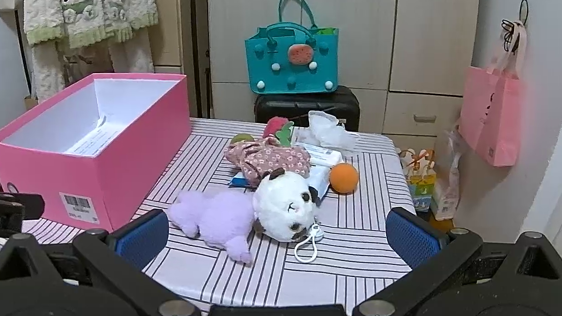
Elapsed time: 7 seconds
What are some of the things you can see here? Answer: Plush toys, a box, bags, an orange ball
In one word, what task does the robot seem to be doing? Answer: Tidying
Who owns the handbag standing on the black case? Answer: Can't tell from the photo
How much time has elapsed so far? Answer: 7 seconds have elapsed.
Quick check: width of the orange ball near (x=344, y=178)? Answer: 40 millimeters.
